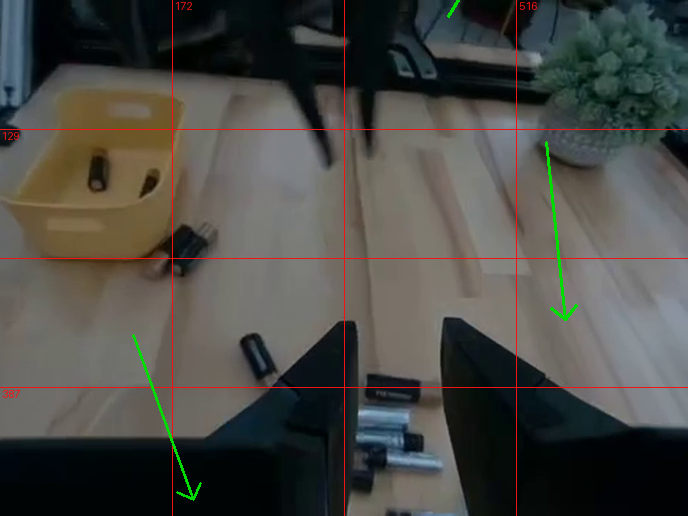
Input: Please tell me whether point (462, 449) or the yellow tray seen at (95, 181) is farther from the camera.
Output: The yellow tray seen at (95, 181).
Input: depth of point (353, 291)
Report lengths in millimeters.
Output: 340 mm.
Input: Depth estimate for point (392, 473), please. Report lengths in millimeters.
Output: 250 mm.
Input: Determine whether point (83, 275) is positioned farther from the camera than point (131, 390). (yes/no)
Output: Yes.
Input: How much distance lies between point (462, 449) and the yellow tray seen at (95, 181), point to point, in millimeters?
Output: 386 mm.
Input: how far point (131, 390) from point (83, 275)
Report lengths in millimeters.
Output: 101 mm.
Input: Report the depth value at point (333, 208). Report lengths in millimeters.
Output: 405 mm.
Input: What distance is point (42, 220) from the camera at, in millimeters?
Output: 292 mm.
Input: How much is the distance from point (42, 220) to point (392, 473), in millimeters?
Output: 260 mm.
